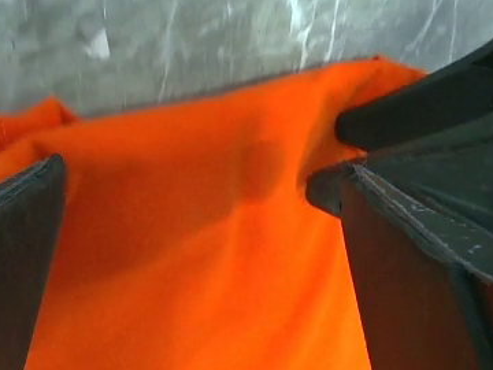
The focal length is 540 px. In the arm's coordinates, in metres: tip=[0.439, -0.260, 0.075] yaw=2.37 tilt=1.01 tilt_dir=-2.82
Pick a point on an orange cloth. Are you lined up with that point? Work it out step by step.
Orange cloth: pixel (199, 313)
Spot straight below the gripper: (135, 158)
Offset right in the image ≈ 0.028 m
Offset up in the image ≈ -0.060 m
Image right, in the arm's axes = (cos(yaw), sin(yaw)) = (cos(2.37), sin(2.37)) = (-0.717, 0.697)
Image up, in the arm's axes = (-sin(yaw), cos(yaw)) = (-0.697, -0.717)
Move = offset right × image right + offset up × image up = 0.028 × (-0.717, 0.697) + (-0.060) × (-0.697, -0.717) = (0.022, 0.063) m
Goal = tip + move = (0.439, -0.260) + (0.022, 0.063) = (0.461, -0.197) m
Distance to move = √(0.022² + 0.063²) = 0.067 m
Lined up (within 0.02 m)? 0.067 ≥ 0.02, so no
